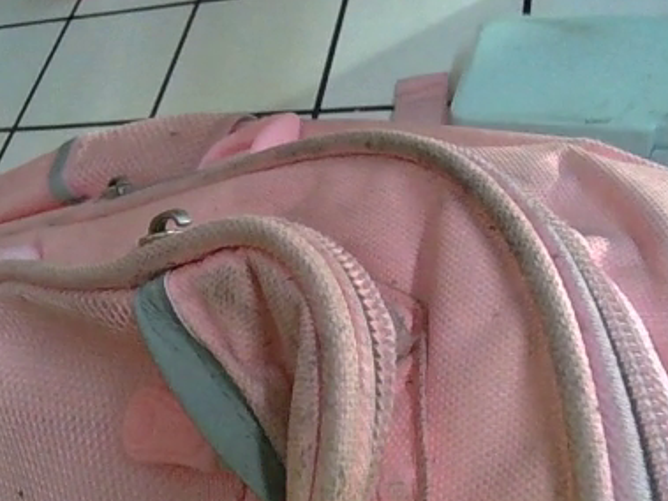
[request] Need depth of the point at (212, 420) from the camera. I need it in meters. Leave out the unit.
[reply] 0.109
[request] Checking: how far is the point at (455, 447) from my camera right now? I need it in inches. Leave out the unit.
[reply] 4.0
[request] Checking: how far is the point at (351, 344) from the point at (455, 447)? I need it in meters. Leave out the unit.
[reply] 0.027
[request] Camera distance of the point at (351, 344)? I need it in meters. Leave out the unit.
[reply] 0.088
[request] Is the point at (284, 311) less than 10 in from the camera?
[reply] yep
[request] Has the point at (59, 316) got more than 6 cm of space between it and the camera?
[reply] yep
